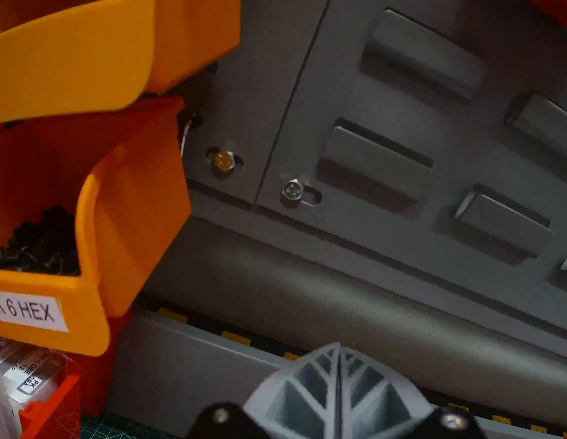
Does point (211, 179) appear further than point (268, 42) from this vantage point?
Yes

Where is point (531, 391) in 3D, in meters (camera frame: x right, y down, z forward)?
(0.276, 0.191, 0.298)

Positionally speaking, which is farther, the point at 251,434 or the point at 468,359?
the point at 468,359

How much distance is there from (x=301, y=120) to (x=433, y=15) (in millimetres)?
69

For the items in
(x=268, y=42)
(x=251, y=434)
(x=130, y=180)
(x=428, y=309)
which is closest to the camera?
(x=251, y=434)

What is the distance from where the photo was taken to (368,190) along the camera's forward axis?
0.508 feet

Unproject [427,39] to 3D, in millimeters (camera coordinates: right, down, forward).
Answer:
(56, -73, 126)

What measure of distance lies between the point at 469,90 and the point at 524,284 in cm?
10.6

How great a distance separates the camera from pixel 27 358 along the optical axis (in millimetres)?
147

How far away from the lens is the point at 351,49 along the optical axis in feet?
0.441

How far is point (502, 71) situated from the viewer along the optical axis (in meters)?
0.126

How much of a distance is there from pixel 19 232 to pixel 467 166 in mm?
201

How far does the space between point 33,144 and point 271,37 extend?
120 mm

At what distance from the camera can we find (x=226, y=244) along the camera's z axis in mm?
281

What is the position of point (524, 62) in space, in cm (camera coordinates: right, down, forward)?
(10.0, -7.0, 12.3)

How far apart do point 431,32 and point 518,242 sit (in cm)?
10.5

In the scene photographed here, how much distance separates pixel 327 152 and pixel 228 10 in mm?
66

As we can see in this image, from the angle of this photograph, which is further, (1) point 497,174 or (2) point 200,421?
(1) point 497,174

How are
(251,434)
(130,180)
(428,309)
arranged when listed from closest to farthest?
(251,434) → (130,180) → (428,309)

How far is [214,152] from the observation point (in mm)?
164

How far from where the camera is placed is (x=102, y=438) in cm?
23.5

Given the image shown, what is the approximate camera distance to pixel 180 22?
0.084m

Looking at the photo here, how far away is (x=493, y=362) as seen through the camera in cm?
29.2
